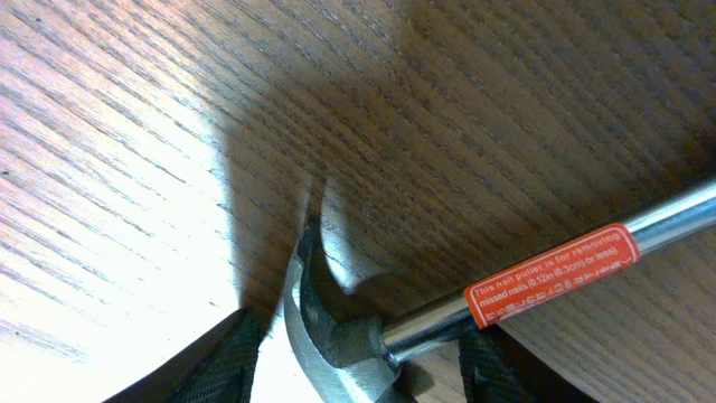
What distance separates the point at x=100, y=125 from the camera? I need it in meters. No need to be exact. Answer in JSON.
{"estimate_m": 0.08}
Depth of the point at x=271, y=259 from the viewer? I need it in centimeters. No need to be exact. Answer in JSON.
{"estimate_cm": 9}
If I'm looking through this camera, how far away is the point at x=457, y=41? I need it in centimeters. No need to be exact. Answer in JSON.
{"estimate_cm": 7}
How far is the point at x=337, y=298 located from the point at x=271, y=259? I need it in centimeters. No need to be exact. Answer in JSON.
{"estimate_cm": 2}
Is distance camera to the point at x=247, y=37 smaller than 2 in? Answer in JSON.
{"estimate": false}
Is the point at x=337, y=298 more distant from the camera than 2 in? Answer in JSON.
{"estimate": true}
